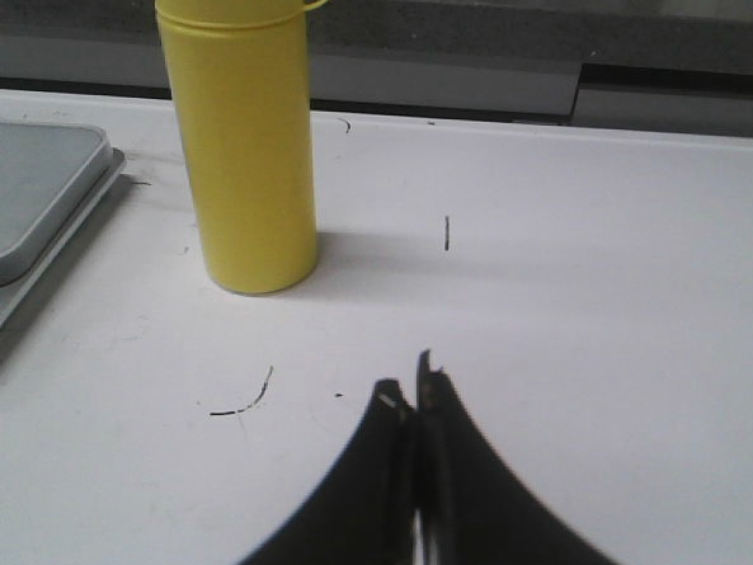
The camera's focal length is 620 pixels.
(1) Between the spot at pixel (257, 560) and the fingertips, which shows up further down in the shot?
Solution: the spot at pixel (257, 560)
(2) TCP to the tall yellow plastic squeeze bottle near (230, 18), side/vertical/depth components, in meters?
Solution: left: 0.072 m; up: 0.071 m; forward: 0.167 m
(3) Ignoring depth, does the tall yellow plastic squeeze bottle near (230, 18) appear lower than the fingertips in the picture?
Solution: no
